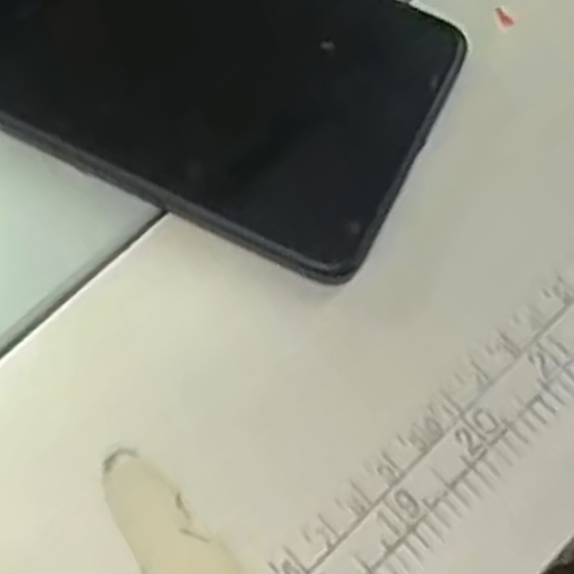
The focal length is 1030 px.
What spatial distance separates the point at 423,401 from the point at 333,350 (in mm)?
24

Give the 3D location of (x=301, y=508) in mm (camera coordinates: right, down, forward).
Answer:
(3, 50, 239)

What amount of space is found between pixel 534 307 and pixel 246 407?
7.4 centimetres

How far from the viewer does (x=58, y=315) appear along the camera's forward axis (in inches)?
9.97

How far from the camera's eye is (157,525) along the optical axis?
0.237 meters

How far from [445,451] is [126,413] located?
0.246 ft

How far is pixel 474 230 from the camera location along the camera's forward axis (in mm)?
260

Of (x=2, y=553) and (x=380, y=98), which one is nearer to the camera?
(x=2, y=553)

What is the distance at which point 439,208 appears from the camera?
0.851 feet

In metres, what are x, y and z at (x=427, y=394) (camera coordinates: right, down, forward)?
(0.033, 0.025, 0.247)

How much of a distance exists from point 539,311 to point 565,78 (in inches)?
2.47

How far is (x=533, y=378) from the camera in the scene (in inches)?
9.78

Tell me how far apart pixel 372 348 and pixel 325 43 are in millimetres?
78

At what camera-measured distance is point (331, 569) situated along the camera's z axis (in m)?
0.235

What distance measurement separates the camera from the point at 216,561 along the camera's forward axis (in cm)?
23.5

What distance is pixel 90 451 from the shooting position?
243 mm

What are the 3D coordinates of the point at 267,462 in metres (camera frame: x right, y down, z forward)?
(-0.005, 0.040, 0.242)

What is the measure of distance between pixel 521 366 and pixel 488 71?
79mm

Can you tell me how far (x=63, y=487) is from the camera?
0.788 feet
